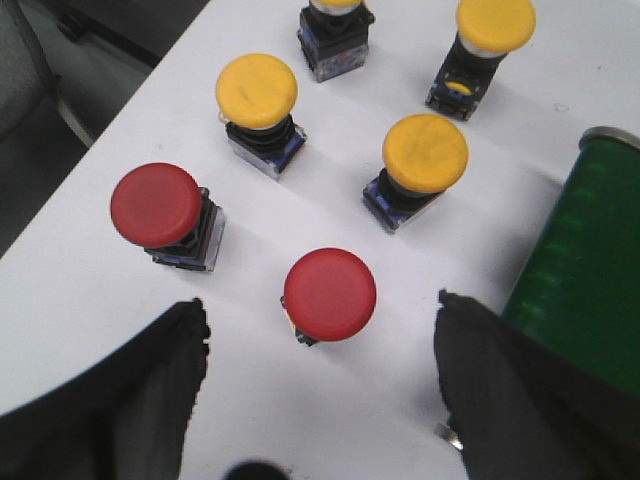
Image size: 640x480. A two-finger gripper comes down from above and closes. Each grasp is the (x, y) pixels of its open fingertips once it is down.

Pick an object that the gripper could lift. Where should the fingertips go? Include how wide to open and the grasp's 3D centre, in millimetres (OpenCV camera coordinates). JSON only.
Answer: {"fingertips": [[125, 266], [219, 177]], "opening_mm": 62, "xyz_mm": [-71, 1, 239]}

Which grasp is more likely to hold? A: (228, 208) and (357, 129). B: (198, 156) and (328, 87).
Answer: B

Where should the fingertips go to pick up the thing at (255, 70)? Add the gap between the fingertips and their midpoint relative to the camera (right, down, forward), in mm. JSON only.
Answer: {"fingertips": [[205, 128], [319, 105]], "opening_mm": 61, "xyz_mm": [-30, -52, 256]}

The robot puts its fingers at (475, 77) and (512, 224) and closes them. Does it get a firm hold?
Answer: No

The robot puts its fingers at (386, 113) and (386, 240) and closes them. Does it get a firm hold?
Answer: Yes

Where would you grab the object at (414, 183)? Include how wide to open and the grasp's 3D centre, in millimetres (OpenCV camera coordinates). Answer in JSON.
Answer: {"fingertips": [[360, 147], [468, 202]], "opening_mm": 61, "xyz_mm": [47, -22, 248]}

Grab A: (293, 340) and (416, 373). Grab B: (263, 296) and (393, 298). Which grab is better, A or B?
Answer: B

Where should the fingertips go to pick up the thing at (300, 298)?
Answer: [[265, 286], [391, 315]]

